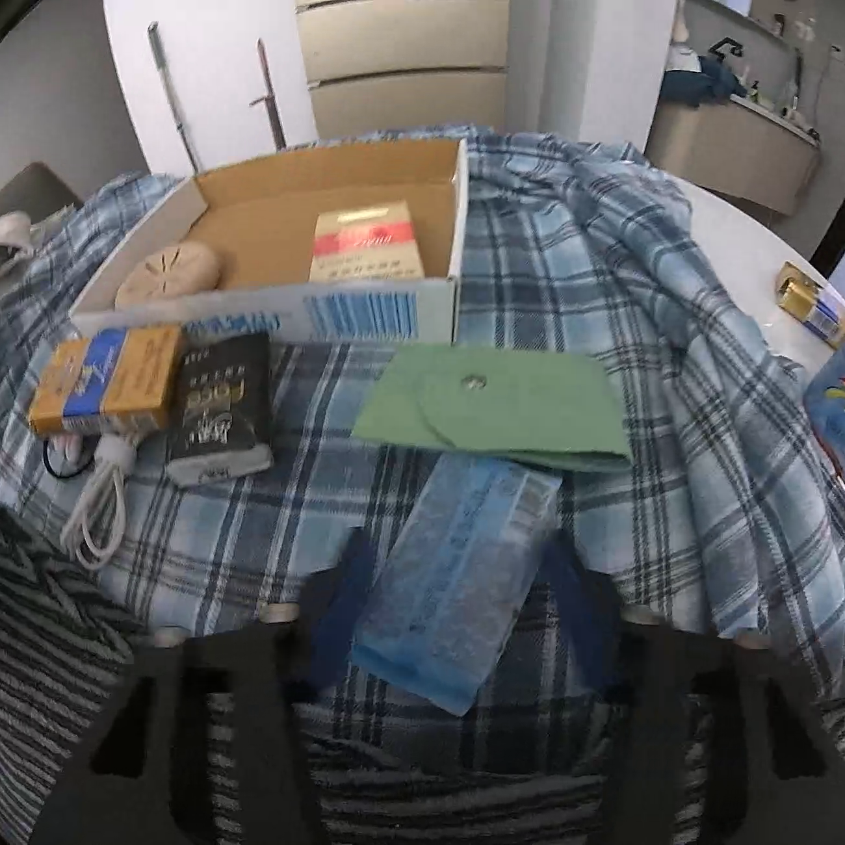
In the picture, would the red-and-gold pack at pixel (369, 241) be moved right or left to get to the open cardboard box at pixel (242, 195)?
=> left
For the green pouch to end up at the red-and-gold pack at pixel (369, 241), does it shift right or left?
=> left
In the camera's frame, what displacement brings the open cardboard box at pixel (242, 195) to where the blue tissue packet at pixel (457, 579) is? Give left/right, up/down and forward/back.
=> right by 18.3 cm, then down by 24.5 cm, then back by 15.6 cm
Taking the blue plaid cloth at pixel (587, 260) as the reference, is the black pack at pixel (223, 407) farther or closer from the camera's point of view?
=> closer
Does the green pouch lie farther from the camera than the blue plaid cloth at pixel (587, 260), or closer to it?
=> closer
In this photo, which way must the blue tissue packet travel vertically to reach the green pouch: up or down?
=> up
